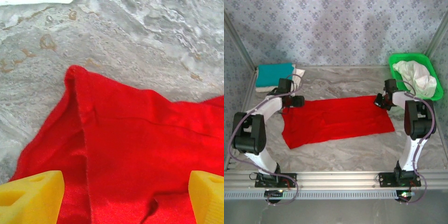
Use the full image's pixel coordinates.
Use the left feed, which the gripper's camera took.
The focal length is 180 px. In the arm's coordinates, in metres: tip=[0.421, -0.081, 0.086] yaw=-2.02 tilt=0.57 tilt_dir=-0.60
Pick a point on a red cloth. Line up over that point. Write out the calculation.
Red cloth: pixel (158, 154)
Going straight down, the gripper lands at: (120, 165)
Gap right in the picture ≈ 0.032 m
Gap up in the picture ≈ 0.008 m
Picture right, in the arm's axes = (cos(yaw), sin(yaw)) = (cos(-2.02), sin(-2.02)) = (-0.434, -0.901)
Picture up, in the arm's axes = (-sin(yaw), cos(yaw)) = (0.901, -0.434)
Move = gap right × picture right + gap up × picture up = 0.032 × (-0.434, -0.901) + 0.008 × (0.901, -0.434) = (-0.007, -0.032) m
Goal = tip + move = (0.421, -0.081) + (-0.007, -0.032) = (0.414, -0.113) m
Distance to move = √((-0.007)² + (-0.032)²) = 0.033 m
Lined up already (within 0.02 m)? 0.033 ≥ 0.02, so no
